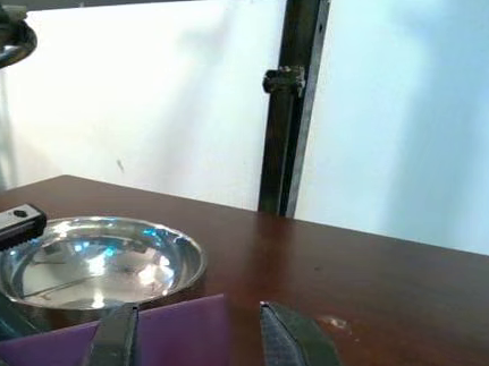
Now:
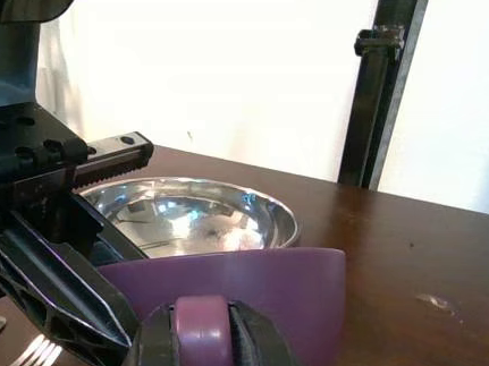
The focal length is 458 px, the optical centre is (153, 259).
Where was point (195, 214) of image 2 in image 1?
[110, 252]
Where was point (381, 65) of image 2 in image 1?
[287, 101]
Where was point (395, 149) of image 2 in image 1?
[305, 176]
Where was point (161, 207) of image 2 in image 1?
[77, 247]
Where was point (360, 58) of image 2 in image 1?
[268, 95]
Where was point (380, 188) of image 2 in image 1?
[295, 214]
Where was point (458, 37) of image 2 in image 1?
[350, 77]
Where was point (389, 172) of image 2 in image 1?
[302, 198]
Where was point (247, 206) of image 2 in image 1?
[158, 243]
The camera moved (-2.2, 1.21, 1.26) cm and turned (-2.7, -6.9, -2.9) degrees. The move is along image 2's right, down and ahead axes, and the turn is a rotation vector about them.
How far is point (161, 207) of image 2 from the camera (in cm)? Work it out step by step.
In image 1: (77, 247)
Lens distortion: small
Without the rotation = (77, 247) rotated by (2.7, 6.9, 2.9) degrees = (134, 223)
Shift in x = 134 - 161 = -27 px
Pixels from centre = 134 - 153 = -19 px
Depth = (focal length * move right - pixels from centre * move ahead) / shift = (458 * (-2.2) - (-19) * 1.26) / (-27) = (-1007.6 - (-23.94)) / (-27) = -983.66 / (-27) = 36.4 cm
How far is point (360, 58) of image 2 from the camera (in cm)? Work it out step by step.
In image 1: (268, 95)
Lens distortion: small
Without the rotation = (268, 95) rotated by (2.7, 6.9, 2.9) degrees = (341, 71)
Shift in x = 341 - 360 = -19 px
Pixels from centre = 341 - 153 = 188 px
Depth = (focal length * move right - pixels from centre * move ahead) / shift = (458 * (-2.2) - 188 * 1.26) / (-19) = (-1007.6 - 236.88) / (-19) = -1244.48 / (-19) = 65.5 cm
